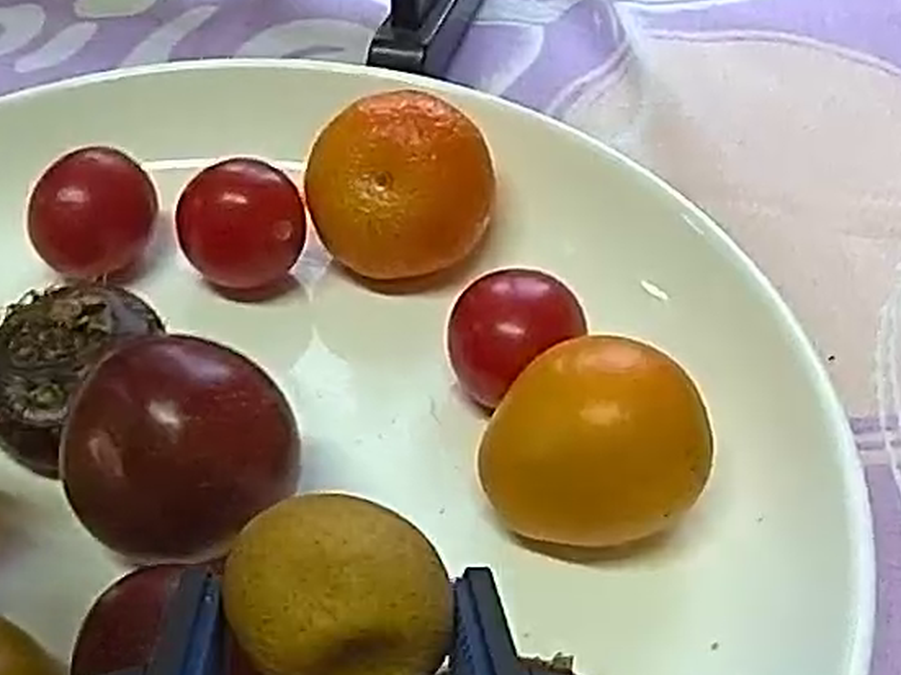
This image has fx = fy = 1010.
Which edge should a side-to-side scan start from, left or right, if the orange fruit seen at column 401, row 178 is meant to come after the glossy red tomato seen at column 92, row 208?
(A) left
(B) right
(A)
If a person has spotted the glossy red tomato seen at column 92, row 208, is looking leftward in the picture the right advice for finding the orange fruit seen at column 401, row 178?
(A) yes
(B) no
(B)
